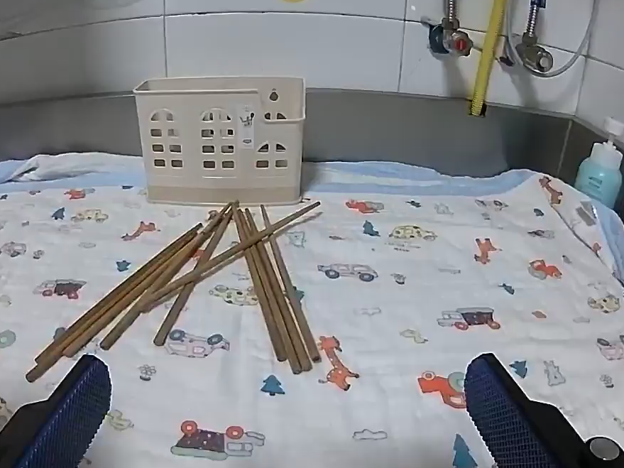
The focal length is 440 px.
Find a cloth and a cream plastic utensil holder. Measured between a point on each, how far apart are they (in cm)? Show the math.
Cloth: at (361, 459), depth ≈ 24.5 cm
Cream plastic utensil holder: at (219, 138), depth ≈ 47.7 cm
Difference across the image ≈ 27.6 cm
Depth difference = 47.7 − 24.5 = 23.2 cm
Distance = √(difference across the image² + depth difference²) = √(27.6² + 23.2²) = 36.1 cm
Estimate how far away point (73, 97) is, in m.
0.57
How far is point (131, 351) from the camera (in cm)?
32.2
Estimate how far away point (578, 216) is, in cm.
47.8
